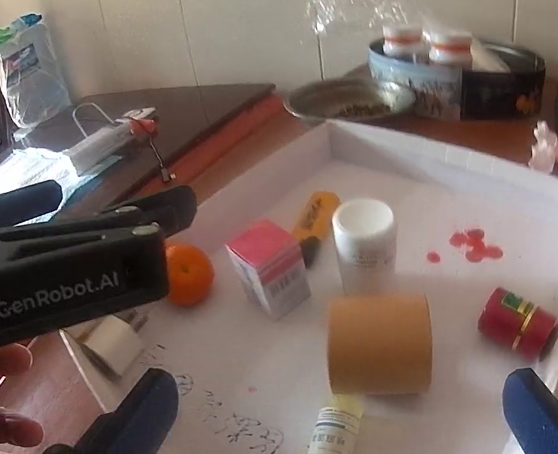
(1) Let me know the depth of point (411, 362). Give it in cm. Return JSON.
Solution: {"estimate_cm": 15.7}
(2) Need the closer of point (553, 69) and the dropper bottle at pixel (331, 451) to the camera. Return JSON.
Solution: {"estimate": "dropper bottle at pixel (331, 451)"}
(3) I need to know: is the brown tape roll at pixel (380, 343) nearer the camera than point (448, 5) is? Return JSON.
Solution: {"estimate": true}
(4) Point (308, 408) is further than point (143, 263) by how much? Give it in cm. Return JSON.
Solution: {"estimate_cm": 8.9}
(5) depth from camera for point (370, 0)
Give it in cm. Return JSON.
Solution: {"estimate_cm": 55.3}
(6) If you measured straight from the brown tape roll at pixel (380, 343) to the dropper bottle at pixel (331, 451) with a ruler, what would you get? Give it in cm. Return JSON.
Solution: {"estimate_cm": 5.4}
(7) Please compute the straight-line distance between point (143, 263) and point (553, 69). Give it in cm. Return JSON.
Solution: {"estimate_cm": 71.1}
